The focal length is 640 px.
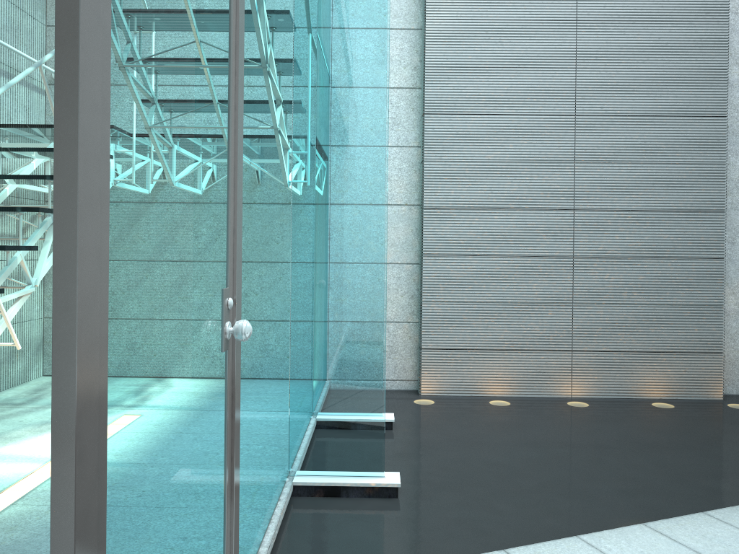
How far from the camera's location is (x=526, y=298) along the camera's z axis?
421 cm

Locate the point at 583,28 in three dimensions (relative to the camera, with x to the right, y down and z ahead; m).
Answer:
(1.41, -1.49, 4.20)

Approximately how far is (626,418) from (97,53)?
3.65 m

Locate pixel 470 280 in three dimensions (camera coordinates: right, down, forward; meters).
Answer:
(0.67, 0.17, 4.22)

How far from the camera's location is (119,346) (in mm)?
861

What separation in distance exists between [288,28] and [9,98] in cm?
254

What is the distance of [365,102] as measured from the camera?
2514 millimetres

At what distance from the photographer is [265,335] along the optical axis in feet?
6.49

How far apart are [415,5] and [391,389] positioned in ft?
8.69

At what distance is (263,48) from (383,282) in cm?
102

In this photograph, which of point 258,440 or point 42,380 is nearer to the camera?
point 258,440

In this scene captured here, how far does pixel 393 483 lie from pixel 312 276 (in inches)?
33.8

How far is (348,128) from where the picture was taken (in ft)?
8.25

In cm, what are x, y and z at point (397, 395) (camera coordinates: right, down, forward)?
(18, 93, 423)

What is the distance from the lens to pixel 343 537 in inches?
83.8

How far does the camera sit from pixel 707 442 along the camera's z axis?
3251mm

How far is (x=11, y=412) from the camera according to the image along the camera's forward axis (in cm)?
344

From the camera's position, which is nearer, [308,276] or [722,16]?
[308,276]

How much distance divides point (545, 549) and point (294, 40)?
78.9 inches

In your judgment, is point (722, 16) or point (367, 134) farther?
point (722, 16)

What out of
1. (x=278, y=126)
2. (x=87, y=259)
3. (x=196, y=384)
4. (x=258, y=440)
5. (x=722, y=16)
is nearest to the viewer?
(x=87, y=259)

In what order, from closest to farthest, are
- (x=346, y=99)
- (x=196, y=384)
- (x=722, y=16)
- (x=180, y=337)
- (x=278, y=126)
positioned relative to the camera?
(x=180, y=337) → (x=196, y=384) → (x=278, y=126) → (x=346, y=99) → (x=722, y=16)

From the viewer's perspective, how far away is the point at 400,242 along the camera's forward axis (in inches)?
173
